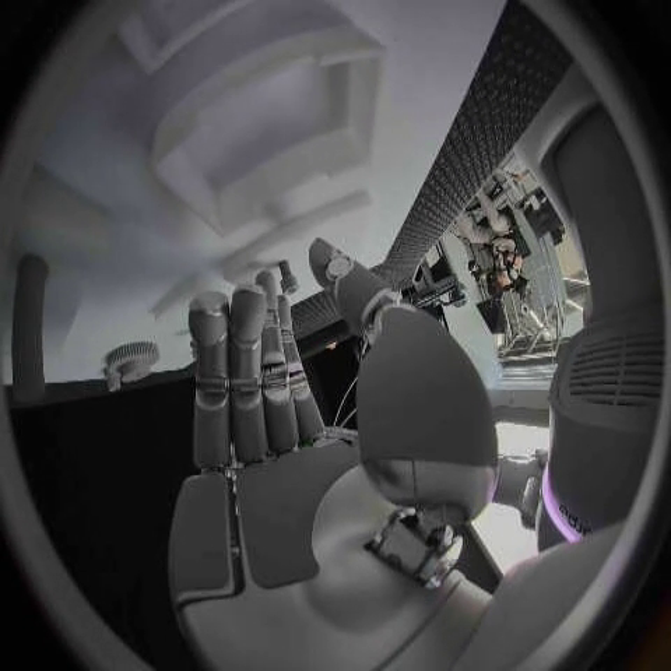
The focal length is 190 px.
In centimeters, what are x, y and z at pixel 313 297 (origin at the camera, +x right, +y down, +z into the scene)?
(-2.6, -4.7, 28.8)

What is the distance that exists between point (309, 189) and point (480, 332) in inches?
144.56

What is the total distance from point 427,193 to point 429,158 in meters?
0.057

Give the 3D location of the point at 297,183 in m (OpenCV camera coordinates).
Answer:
(-0.016, -0.059, 0.080)

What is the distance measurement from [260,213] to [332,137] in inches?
1.83

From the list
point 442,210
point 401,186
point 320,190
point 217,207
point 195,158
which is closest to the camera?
point 195,158

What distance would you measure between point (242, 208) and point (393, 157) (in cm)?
8.6

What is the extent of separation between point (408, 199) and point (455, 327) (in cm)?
331.2

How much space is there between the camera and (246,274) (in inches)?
5.23

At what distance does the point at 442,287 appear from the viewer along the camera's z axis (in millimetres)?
1001

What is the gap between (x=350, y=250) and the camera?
0.178 meters

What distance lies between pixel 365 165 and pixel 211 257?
0.332 ft

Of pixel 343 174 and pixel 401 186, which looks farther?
pixel 401 186

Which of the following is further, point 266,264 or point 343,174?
point 266,264

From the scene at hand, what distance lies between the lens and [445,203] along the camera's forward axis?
0.172m

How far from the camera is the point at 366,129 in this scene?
63 mm

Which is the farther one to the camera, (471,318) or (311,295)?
(471,318)

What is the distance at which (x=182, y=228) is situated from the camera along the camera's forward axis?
0.069 meters

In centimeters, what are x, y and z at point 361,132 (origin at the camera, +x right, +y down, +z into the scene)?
(1.3, -7.1, 6.4)

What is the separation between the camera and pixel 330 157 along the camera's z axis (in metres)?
0.072

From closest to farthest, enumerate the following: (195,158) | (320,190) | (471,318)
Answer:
1. (195,158)
2. (320,190)
3. (471,318)

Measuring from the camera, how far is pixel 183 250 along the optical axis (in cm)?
8.1

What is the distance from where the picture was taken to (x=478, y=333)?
105.28 inches
